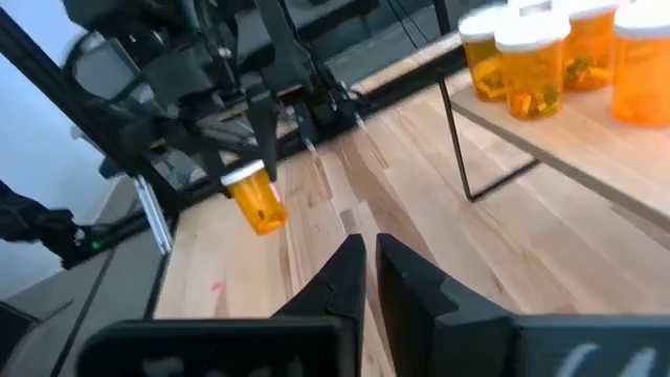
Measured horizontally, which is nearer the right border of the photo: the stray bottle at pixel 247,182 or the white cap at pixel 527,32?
The white cap
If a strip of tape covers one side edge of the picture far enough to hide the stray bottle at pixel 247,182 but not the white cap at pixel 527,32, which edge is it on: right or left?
Left
